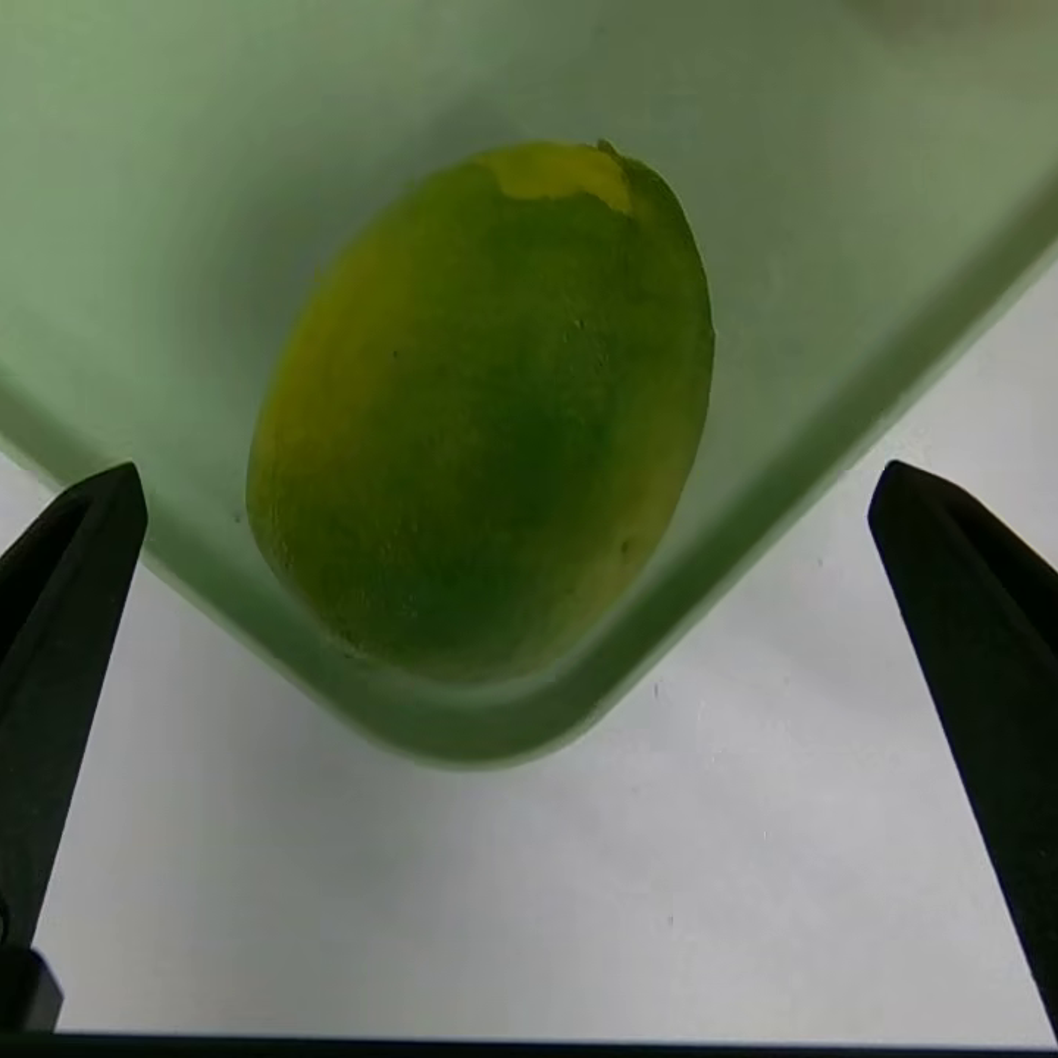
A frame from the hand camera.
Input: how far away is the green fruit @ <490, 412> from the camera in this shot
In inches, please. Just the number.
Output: 4.7
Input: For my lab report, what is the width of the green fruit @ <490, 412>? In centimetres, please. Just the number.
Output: 5.9
